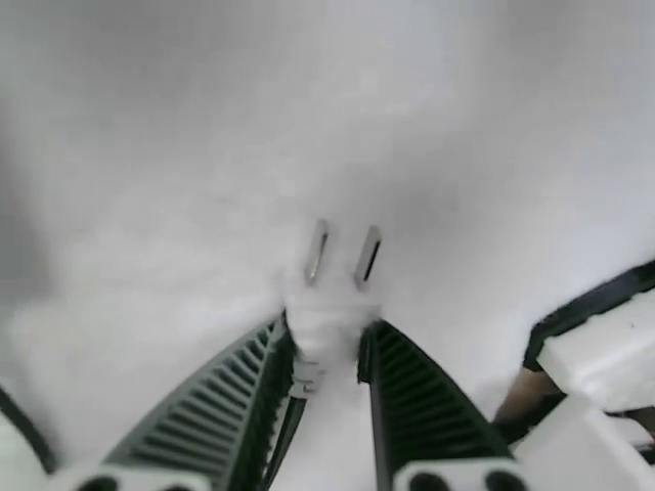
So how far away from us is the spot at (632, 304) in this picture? Maybe 5.9 inches.
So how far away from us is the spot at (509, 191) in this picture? Maybe 4.8 inches.
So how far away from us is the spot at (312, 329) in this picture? Maybe 4.5 inches.
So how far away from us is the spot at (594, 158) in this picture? Maybe 4.9 inches.
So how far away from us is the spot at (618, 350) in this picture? Maybe 5.6 inches.
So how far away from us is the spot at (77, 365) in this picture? Maybe 4.6 inches.
